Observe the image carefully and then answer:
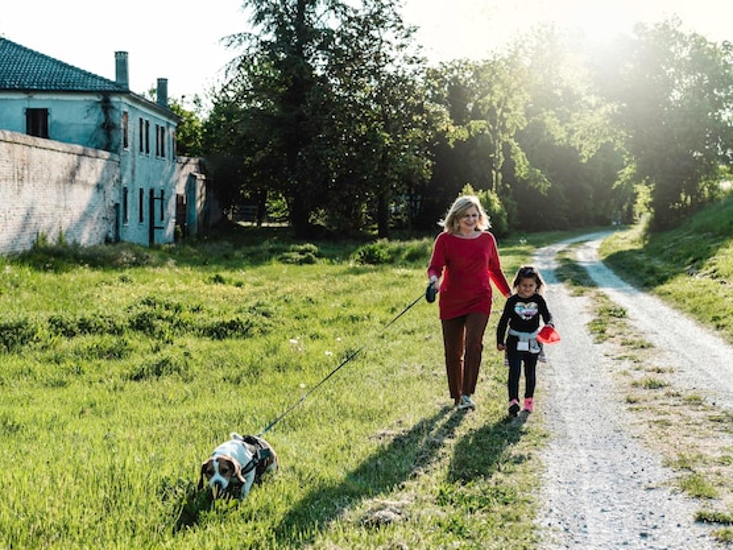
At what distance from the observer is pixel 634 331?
12.8m

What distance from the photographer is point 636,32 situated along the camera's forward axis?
1307 inches

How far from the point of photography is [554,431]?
22.8 feet

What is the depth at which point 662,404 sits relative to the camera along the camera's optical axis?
26.0ft

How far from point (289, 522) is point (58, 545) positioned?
136 cm

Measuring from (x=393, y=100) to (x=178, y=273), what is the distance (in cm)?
2372

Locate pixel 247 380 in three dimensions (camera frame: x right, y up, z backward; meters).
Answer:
(-1.54, -1.36, -9.62)

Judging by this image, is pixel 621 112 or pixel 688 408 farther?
pixel 621 112

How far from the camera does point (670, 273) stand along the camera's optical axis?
21298mm

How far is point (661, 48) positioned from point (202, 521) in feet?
109

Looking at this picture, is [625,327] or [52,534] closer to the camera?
[52,534]

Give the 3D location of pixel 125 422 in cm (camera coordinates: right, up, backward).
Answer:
(-244, -150, -756)

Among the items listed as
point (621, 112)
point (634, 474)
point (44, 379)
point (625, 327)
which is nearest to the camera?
point (634, 474)

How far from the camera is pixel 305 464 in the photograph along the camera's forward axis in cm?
584

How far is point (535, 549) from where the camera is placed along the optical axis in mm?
4450

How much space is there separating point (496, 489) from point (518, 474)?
0.44 m

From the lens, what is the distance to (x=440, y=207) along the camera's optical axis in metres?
57.1

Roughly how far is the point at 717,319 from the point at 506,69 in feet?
133

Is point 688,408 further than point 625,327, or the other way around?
point 625,327

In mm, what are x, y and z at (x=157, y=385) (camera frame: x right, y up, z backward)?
(-2666, -1413, -9504)

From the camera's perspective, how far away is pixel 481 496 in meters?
5.24

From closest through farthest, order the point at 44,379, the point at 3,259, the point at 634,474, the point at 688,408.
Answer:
the point at 634,474
the point at 688,408
the point at 44,379
the point at 3,259

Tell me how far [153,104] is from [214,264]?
43.9 ft
